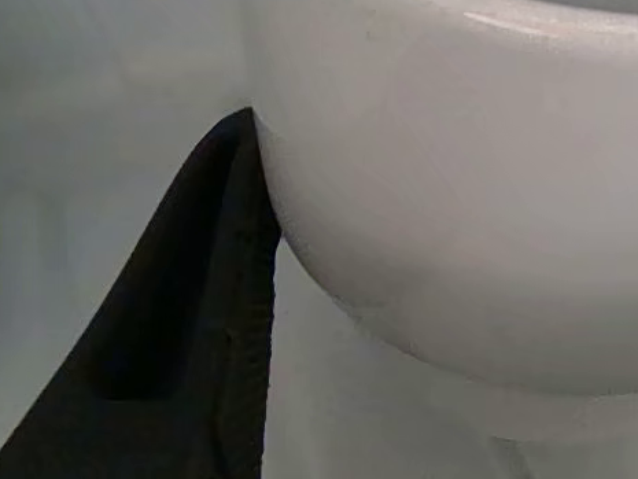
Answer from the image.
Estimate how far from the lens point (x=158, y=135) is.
~8.8 in
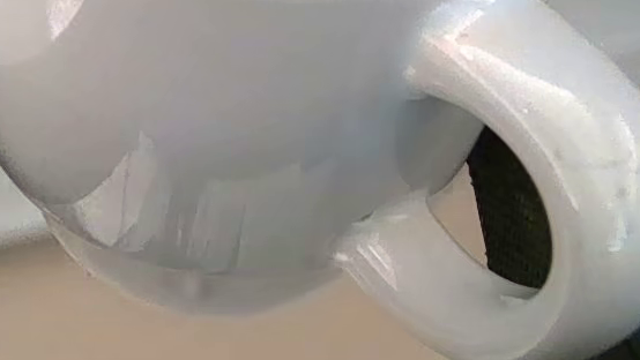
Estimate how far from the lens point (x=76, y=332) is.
~9.6 in
